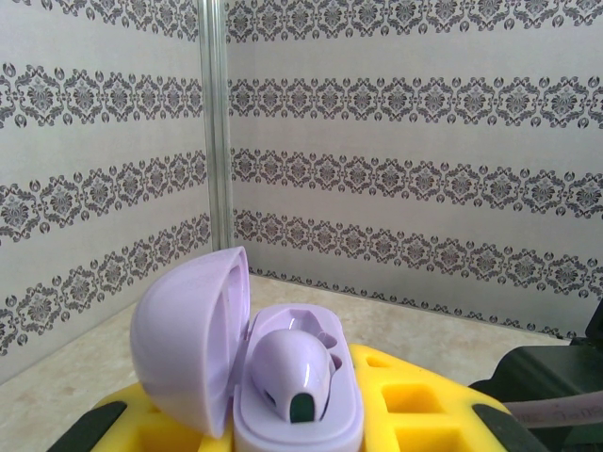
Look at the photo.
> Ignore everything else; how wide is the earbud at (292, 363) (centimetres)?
1.4 centimetres
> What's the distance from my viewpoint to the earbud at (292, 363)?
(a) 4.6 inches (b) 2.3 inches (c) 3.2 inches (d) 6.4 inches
b
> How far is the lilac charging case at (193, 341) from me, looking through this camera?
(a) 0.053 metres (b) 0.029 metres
a
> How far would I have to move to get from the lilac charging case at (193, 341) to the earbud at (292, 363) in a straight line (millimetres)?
16 millimetres
